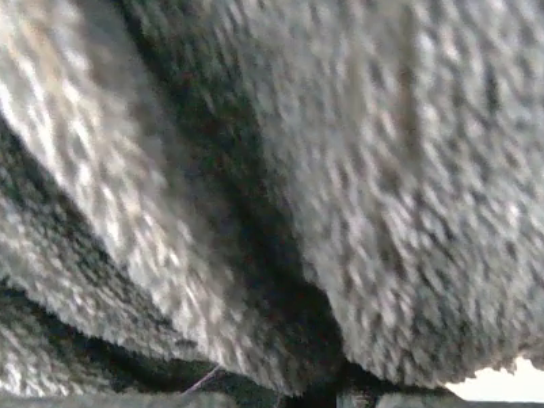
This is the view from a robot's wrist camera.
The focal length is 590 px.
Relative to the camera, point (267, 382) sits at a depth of 8.0 cm.
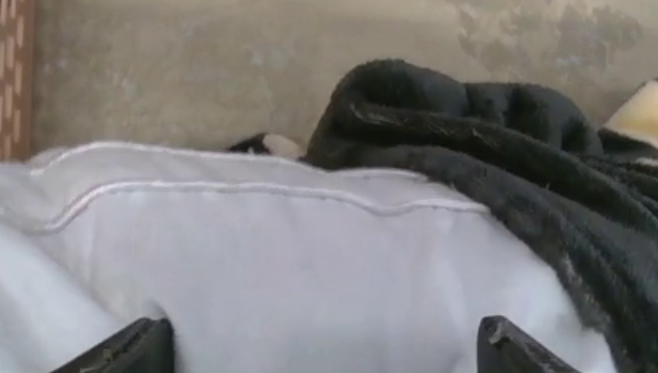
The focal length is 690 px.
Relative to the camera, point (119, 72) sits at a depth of 34.1 cm.
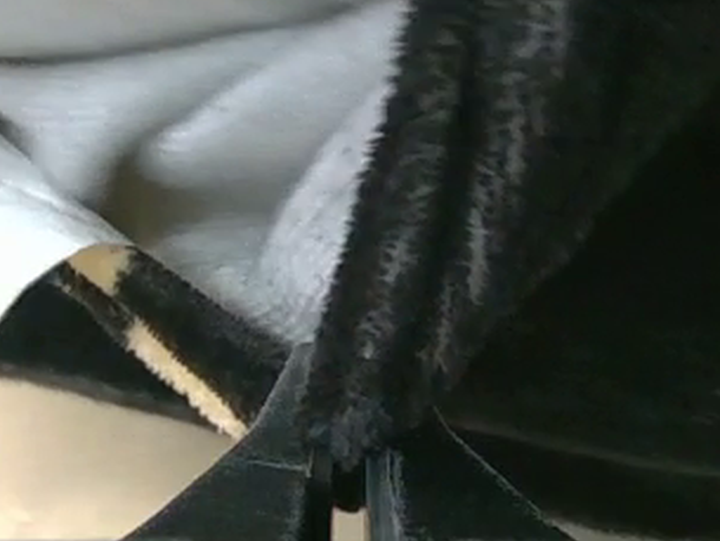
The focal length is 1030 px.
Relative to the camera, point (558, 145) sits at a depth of 10.1 cm.
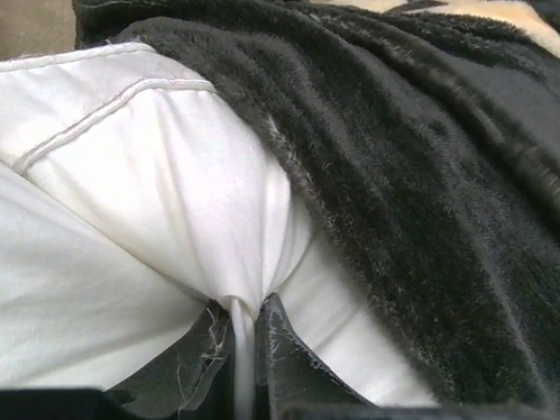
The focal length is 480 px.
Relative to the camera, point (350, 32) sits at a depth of 17.1 cm.
